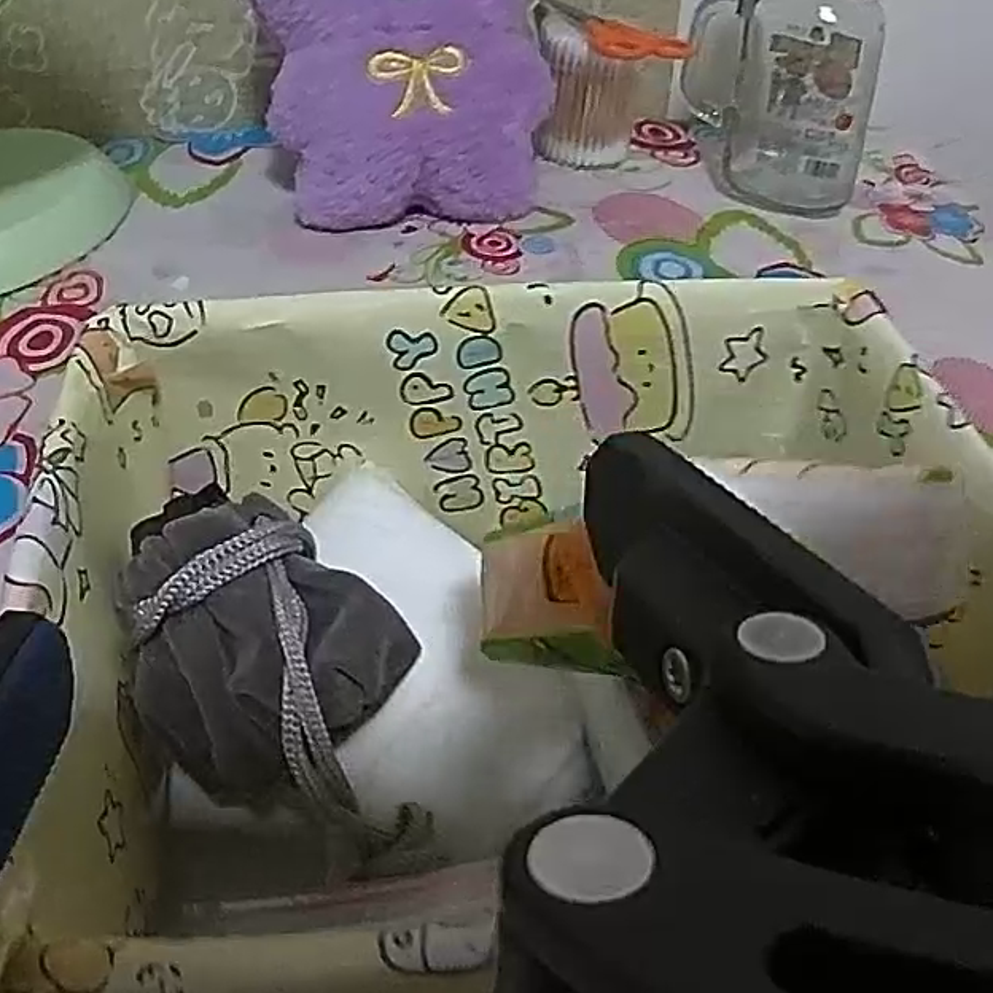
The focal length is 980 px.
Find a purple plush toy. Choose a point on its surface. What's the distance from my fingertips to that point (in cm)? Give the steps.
Where the fingertips would meet: pixel (401, 616), depth ≈ 13.1 cm
Purple plush toy: pixel (395, 13), depth ≈ 43.5 cm
Ahead = object depth - fingertip depth = 43.5 - 13.1 = 30.4 cm
Right of the fingertips ≈ -0.4 cm
Down from the fingertips ≈ -19.6 cm
Total distance = √(ahead² + right² + down²) = √(30.4² + (-0.4)² + (-19.6)²) = 36.2 cm
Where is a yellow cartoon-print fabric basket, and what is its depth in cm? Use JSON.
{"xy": [524, 363], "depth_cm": 23.7}
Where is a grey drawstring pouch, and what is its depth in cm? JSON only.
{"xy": [261, 651], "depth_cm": 17.7}
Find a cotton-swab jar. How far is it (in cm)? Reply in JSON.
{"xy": [588, 86], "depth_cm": 50.3}
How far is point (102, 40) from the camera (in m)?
0.54
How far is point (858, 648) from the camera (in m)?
0.07
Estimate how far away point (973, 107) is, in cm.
62.5
